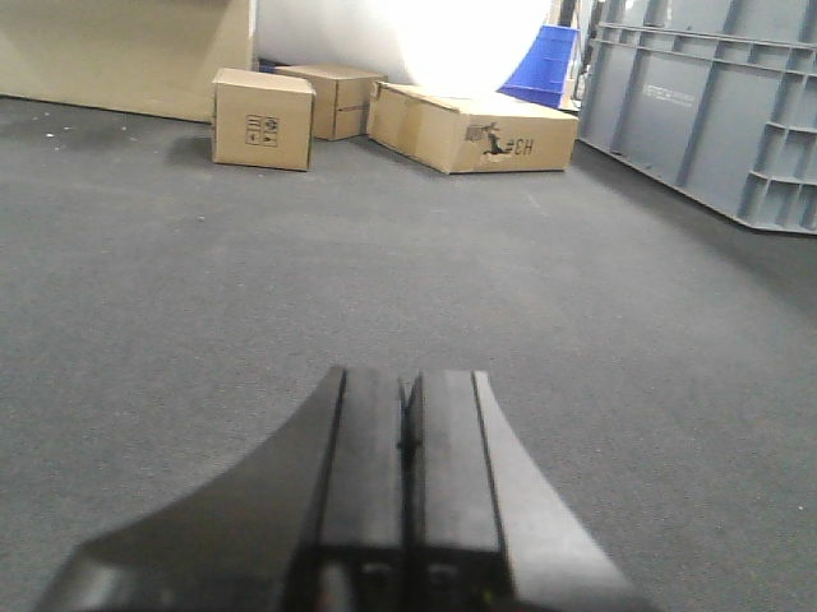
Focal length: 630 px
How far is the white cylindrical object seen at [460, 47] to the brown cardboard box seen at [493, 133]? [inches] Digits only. 11.3
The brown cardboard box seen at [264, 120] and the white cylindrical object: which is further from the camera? white cylindrical object
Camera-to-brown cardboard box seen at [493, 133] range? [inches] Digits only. 35.6
